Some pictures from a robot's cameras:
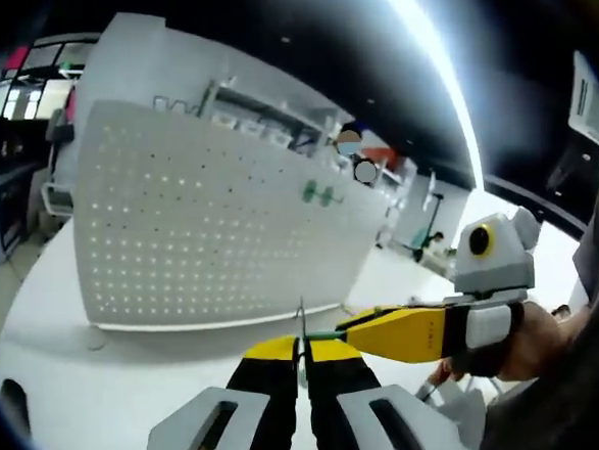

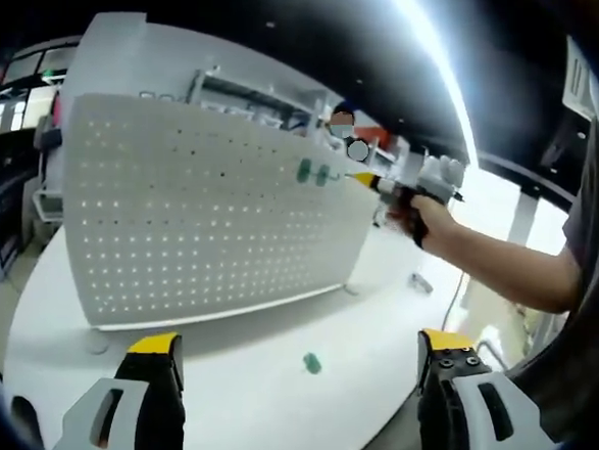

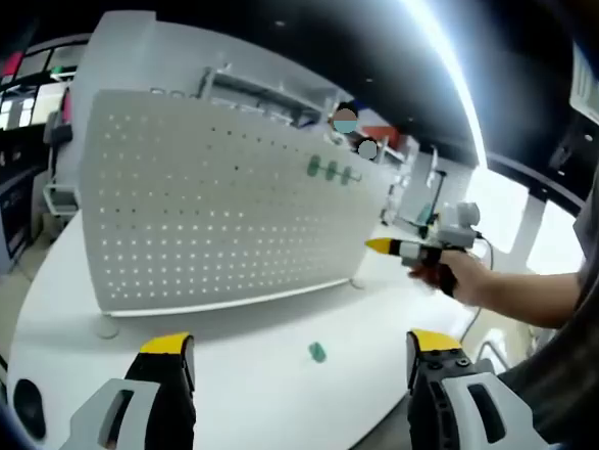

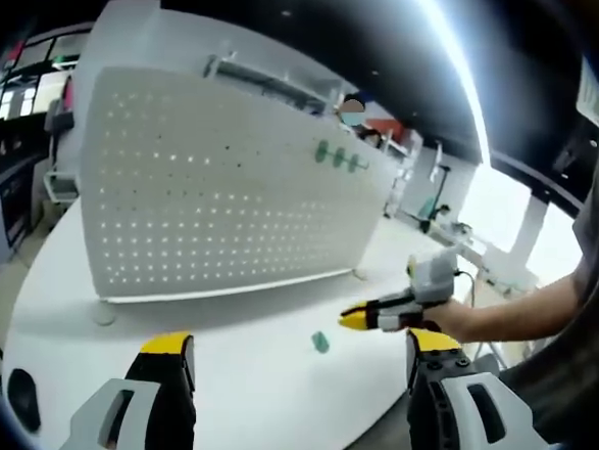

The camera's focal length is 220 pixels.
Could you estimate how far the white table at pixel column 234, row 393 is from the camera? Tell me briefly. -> Around 0.22 m.
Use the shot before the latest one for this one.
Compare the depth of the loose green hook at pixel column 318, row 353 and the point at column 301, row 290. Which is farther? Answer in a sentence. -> The point at column 301, row 290 is deeper.
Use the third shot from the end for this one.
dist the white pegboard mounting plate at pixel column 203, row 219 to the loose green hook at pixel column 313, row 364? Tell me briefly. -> About 0.31 m apart.
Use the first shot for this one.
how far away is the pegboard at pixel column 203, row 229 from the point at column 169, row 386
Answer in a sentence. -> I'd say 0.26 m.
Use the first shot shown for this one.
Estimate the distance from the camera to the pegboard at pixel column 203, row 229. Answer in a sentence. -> The depth is 0.31 m.
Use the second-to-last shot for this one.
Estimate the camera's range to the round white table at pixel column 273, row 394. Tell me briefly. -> 0.26 m, roughly.
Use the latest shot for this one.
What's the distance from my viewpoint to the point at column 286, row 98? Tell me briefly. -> Looks like 2.69 m.
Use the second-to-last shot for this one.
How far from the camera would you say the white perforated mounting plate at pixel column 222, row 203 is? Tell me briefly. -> Maybe 0.33 m.
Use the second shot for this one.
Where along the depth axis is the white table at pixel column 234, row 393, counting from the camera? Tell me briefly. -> 0.24 m.
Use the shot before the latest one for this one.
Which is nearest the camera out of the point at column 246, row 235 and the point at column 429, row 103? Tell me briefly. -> The point at column 246, row 235.
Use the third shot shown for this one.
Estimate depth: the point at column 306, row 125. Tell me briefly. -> About 3.08 m.
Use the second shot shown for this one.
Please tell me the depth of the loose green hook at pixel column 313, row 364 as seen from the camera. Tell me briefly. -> 0.33 m or so.
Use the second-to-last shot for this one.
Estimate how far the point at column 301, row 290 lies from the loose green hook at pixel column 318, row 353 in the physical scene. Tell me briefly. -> ~0.21 m
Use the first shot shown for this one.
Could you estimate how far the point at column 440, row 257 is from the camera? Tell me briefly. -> 3.06 m, roughly.
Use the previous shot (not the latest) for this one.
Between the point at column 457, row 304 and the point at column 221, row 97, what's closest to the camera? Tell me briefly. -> The point at column 457, row 304, I think.
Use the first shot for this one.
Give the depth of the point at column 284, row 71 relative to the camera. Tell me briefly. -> Around 2.56 m.
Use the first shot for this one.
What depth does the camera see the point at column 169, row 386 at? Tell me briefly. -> About 0.22 m.
